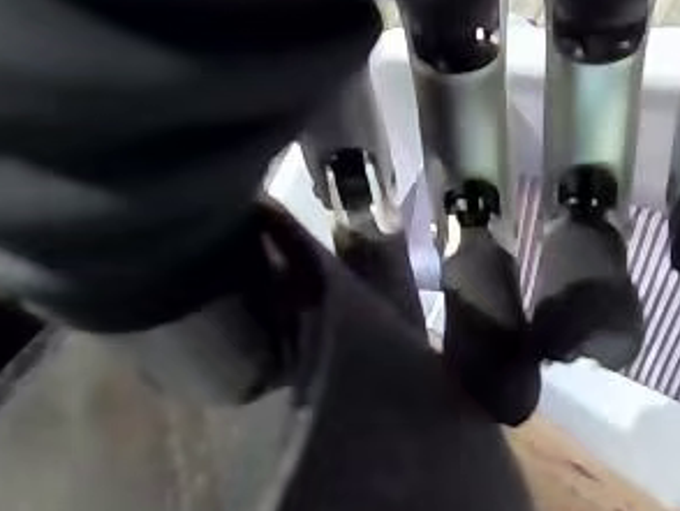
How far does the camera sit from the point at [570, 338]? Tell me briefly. I'd estimate 96 mm.
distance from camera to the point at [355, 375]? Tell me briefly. I'd say 87 mm.
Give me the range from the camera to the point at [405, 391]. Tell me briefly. About 93 mm.
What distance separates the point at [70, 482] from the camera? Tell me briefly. The point at [70, 482] sits about 133 mm away.
